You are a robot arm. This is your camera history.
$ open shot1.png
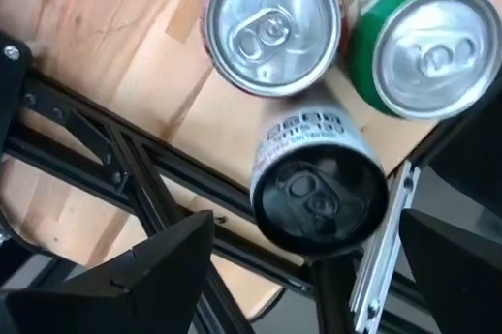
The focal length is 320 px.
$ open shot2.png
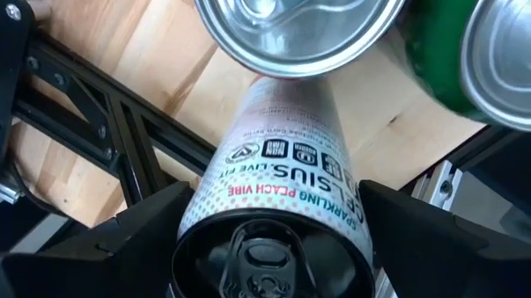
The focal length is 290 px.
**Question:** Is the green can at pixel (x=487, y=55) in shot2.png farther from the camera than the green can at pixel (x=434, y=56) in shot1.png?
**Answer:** no

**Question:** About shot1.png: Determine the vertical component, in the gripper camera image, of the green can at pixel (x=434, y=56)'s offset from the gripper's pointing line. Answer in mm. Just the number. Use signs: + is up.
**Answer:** +56

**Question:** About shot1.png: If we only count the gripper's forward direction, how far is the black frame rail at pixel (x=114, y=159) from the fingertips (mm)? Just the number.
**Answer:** 119

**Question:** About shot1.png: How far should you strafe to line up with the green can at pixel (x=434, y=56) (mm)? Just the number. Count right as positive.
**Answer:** +55

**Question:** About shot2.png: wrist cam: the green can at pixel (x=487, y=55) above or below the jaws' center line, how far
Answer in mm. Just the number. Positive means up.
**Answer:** +52

